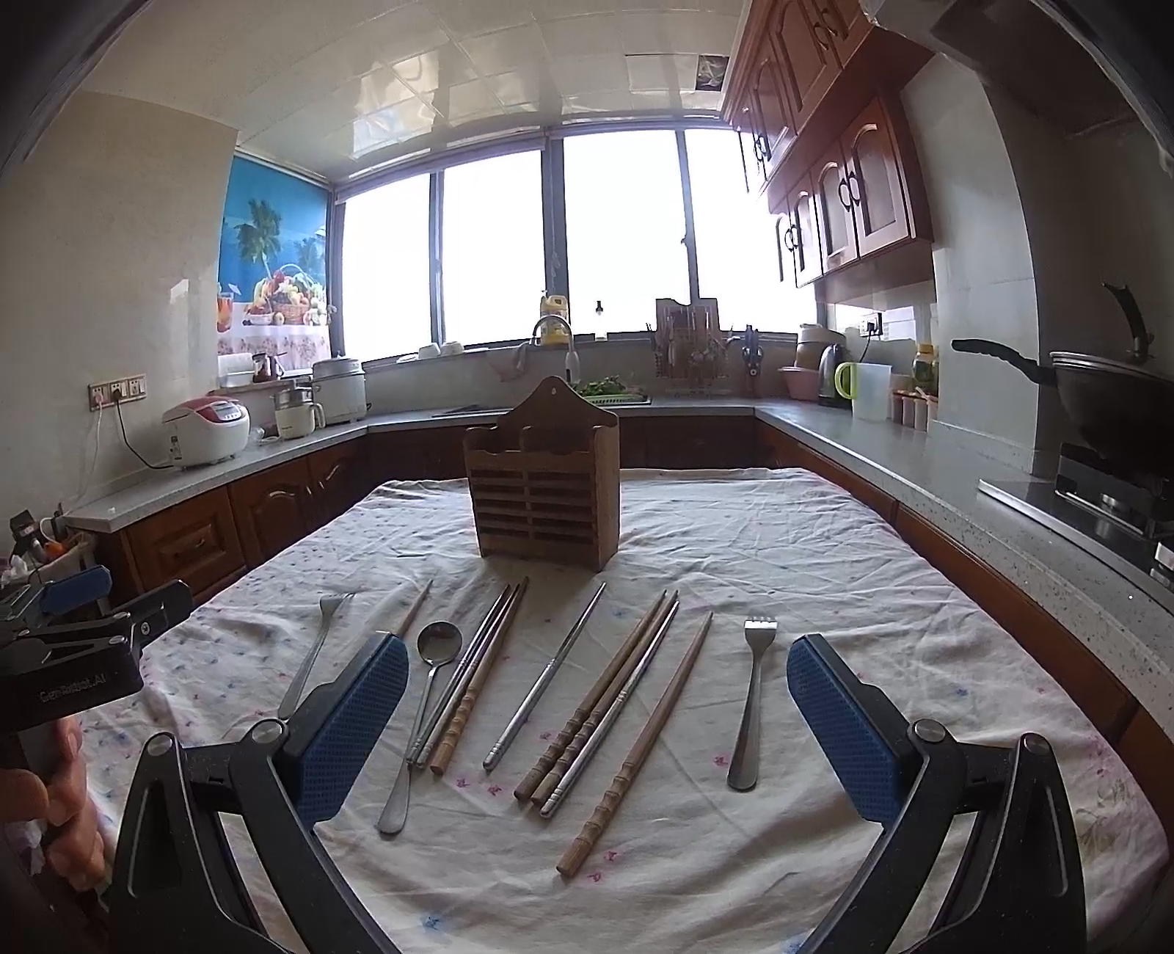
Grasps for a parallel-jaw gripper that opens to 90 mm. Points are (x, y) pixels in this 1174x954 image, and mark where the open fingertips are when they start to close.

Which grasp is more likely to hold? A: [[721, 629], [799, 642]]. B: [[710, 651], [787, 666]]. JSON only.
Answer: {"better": "A", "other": "slips"}

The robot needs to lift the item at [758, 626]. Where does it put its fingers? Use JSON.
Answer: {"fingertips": [[729, 640], [788, 647]]}

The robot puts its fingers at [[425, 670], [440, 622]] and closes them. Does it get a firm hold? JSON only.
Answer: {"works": true}

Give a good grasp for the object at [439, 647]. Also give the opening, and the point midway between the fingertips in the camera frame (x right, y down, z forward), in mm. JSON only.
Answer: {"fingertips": [[391, 649], [493, 643]], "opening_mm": 81, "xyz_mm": [-115, 107, 311]}

